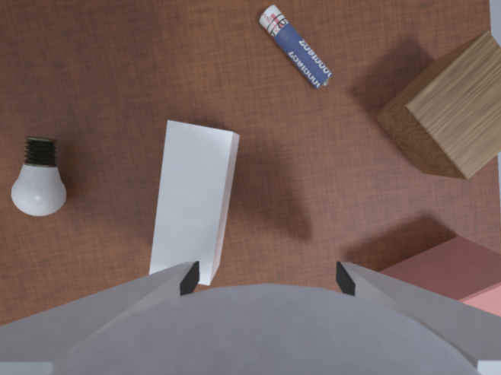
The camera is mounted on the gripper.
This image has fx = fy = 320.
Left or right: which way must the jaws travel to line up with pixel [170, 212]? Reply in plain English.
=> Aligning the TCP with pixel [170, 212] requires a shift to the left.
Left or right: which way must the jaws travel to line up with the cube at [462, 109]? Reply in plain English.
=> Aligning the TCP with the cube at [462, 109] requires a shift to the right.
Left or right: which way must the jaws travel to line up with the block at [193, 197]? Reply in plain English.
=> Aligning the TCP with the block at [193, 197] requires a shift to the left.
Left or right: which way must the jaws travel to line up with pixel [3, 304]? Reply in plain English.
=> Aligning the TCP with pixel [3, 304] requires a shift to the left.
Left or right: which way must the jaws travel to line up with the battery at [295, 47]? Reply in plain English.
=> Aligning the TCP with the battery at [295, 47] requires a shift to the right.
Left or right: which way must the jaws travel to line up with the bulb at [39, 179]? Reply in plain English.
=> Aligning the TCP with the bulb at [39, 179] requires a shift to the left.
